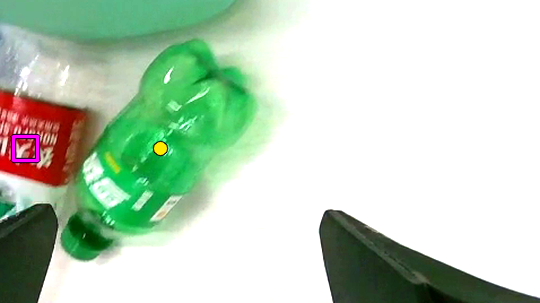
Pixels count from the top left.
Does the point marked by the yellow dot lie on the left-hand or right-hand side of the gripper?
left
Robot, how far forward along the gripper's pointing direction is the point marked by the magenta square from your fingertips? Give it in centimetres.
10.1
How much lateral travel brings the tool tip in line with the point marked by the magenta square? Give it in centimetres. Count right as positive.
-10.6
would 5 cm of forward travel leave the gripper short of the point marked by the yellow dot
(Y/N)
Y.
